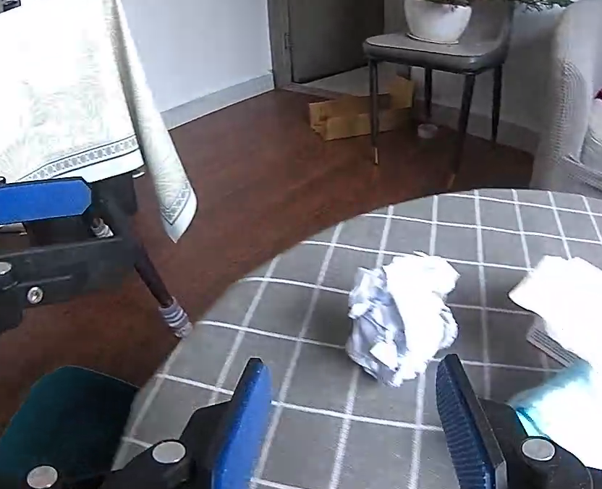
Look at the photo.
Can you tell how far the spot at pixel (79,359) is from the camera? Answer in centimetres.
91.5 cm
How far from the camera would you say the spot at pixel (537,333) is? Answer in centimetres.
20.8 cm
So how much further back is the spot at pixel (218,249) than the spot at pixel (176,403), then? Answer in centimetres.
100.2 cm
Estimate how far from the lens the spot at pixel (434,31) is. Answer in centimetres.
125.7 cm
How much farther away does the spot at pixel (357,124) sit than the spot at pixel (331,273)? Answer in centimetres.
143.9 cm
